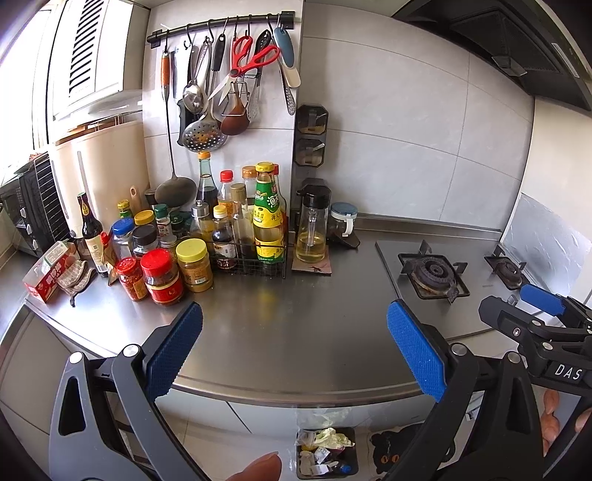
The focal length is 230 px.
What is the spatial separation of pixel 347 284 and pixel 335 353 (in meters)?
0.205

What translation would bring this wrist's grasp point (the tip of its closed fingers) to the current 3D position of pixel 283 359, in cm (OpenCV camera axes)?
(-2.4, 18.6, 24.2)

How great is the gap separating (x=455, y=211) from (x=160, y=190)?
1055 millimetres

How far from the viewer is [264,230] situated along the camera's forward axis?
0.499 m

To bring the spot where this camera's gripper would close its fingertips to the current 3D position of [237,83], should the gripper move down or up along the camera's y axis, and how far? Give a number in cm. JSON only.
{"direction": "up", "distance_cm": 38.0}

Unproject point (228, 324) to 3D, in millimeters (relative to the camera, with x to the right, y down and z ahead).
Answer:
(-139, 177, 430)

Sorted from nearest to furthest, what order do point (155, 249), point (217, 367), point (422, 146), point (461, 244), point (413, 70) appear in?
point (217, 367) → point (155, 249) → point (413, 70) → point (422, 146) → point (461, 244)

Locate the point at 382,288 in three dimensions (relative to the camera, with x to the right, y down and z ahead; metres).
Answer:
(0.221, 0.128, 0.547)

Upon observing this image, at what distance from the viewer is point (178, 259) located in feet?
1.478

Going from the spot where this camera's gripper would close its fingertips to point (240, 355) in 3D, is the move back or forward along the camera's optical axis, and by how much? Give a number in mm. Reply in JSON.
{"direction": "forward", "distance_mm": 242}

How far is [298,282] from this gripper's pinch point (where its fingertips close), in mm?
431

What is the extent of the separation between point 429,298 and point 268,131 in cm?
59.1

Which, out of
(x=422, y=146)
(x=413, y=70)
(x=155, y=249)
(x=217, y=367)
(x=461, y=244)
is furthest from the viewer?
(x=461, y=244)

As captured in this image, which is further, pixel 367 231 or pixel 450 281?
pixel 367 231

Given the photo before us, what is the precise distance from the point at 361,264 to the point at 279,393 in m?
0.422

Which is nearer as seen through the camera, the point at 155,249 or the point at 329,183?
the point at 155,249

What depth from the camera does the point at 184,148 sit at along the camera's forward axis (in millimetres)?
530

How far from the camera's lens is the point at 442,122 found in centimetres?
59.3

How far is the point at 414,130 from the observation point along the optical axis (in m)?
0.621

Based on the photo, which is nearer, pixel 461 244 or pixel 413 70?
pixel 413 70

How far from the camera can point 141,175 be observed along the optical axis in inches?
21.67

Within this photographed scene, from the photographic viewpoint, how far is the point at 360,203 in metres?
0.773

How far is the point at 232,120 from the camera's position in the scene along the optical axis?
1.505 ft

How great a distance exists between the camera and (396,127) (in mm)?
622

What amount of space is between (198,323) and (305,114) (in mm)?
565

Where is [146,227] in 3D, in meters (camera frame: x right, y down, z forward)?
(-0.353, -0.026, 0.453)

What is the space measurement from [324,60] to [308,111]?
204 mm
